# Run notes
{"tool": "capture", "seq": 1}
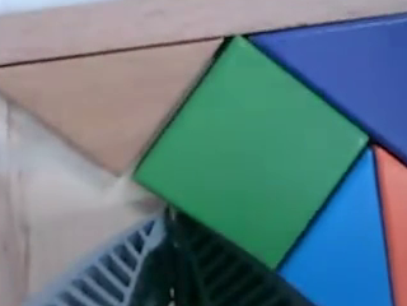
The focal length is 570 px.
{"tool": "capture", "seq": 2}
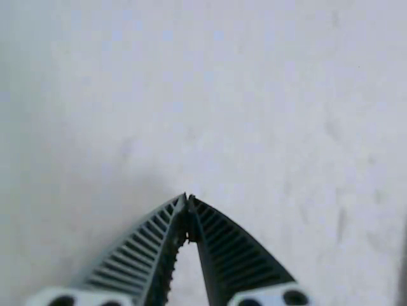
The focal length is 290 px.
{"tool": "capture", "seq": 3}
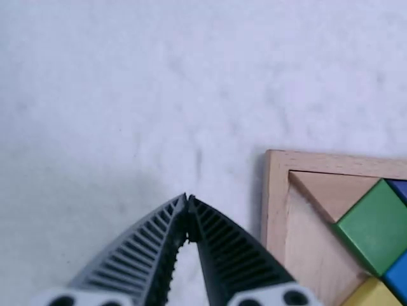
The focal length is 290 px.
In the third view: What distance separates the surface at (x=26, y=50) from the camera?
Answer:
14.0 cm
